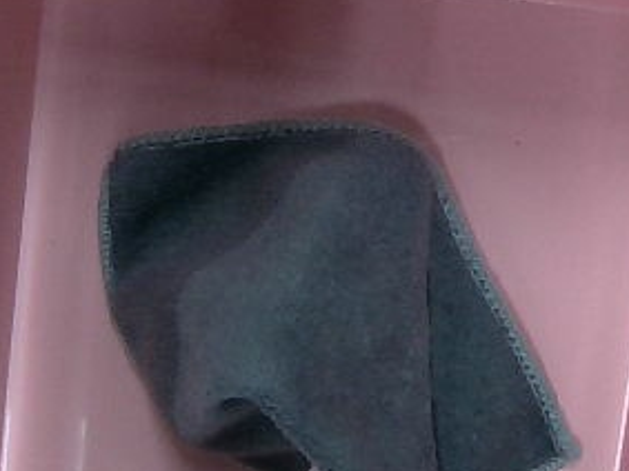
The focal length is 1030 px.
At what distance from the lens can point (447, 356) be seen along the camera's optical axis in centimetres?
36.7

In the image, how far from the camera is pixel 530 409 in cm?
36.8

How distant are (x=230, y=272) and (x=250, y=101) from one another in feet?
0.219

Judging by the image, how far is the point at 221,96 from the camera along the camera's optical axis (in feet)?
1.214

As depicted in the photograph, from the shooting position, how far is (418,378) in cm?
34.4

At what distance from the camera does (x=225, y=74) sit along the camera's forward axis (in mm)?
369

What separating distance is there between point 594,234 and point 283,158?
11.5 cm

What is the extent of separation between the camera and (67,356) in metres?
0.385

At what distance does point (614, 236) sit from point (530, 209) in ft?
0.107

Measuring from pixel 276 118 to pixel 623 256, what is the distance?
135 mm

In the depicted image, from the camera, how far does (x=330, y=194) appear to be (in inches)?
13.50

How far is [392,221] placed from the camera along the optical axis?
0.344 meters

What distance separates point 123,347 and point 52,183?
0.064m

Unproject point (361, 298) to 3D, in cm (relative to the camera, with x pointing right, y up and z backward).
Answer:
(1.5, -2.1, -33.5)

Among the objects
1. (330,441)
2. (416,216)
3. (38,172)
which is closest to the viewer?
(330,441)

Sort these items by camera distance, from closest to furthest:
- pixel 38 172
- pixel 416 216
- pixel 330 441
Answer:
pixel 330 441 < pixel 416 216 < pixel 38 172

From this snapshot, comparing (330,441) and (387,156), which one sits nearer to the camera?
(330,441)

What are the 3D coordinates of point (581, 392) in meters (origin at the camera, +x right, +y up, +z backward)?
(0.098, -0.058, -0.371)

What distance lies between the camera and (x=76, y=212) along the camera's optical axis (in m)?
0.379

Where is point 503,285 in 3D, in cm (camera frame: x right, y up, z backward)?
(6.9, -1.8, -36.9)

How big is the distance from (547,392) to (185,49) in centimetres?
17.9

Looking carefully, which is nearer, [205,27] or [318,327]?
[318,327]
